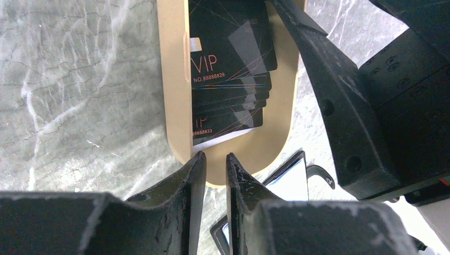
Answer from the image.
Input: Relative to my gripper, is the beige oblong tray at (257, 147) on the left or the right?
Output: Right.
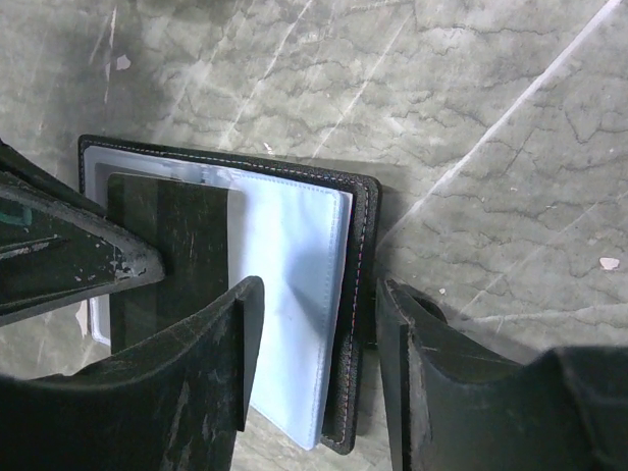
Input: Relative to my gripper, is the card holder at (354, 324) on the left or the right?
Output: Right.
